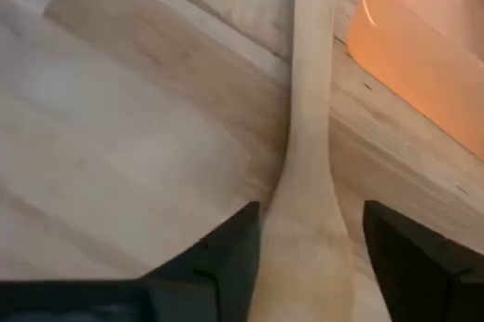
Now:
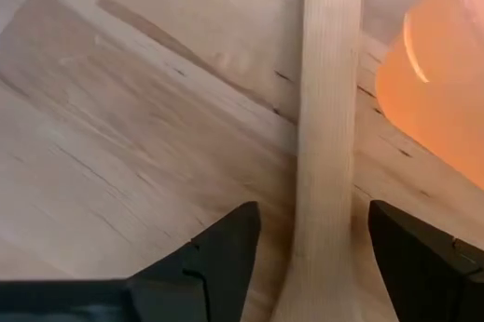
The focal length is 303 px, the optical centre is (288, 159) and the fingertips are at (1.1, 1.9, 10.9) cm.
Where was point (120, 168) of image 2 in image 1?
[162, 96]
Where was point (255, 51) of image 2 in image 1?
[257, 6]
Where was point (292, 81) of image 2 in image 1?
[286, 31]
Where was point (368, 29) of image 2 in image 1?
out of view
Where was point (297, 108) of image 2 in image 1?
[291, 53]
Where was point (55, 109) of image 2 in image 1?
[110, 51]
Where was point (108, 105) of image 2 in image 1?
[151, 48]
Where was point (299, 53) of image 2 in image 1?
[291, 9]
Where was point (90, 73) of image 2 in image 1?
[135, 24]
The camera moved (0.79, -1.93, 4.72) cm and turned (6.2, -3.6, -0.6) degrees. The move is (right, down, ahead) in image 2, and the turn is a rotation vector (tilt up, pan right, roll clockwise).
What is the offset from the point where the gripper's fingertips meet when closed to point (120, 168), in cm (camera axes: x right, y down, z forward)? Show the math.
In image 1: (162, 96)
Lens distortion: small
Without the rotation = (162, 96) rotated by (-6.2, 3.6, 0.6) degrees = (186, 129)
Disparity in x = 186 − 120 = 66 px
Pixels from centre = 186 − 288 = -102 px
Depth = (focal length × move right − pixels from centre × move ahead) ÷ disparity = (303 × 0.79 − (-102) × 4.72) ÷ 66 = (239.37 − (-481.44)) ÷ 66 = 720.81 ÷ 66 = 10.9 cm
Right of the camera = (x − centre x) × depth ÷ focal length = (120 − 288) × 10.9 ÷ 303 = -6.0 cm
Down from the camera = (y − centre y) × depth ÷ focal length = (168 − 159) × 10.9 ÷ 303 = 0.3 cm
From the fingertips = (right, down, depth) − fingertips = (-6.0, 0.3, 10.9) − (1.1, 1.9, 10.9) = (-7.1, -1.6, 0.0) cm
Between the fingers? no
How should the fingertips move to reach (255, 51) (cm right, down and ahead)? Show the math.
In image 1: (257, 6)
Lens distortion: small
Without the rotation = (257, 6) rotated by (-6.2, 3.6, 0.6) degrees = (279, 45)
Disparity in x = 279 − 255 = 24 px
Pixels from centre = 279 − 288 = -9 px
Depth = (focal length × move right − pixels from centre × move ahead) ÷ disparity = (303 × 0.79 − (-9) × 4.72) ÷ 24 = (239.37 − (-42.48)) ÷ 24 = 281.85 ÷ 24 = 11.7 cm
Right of the camera = (x − centre x) × depth ÷ focal length = (255 − 288) × 11.7 ÷ 303 = -1.3 cm
Down from the camera = (y − centre y) × depth ÷ focal length = (51 − 159) × 11.7 ÷ 303 = -4.2 cm
From the fingertips = (right, down, depth) − fingertips = (-1.3, -4.2, 11.7) − (1.1, 1.9, 10.9) = (-2.4, -6.1, 0.8) cm
Between the fingers? no
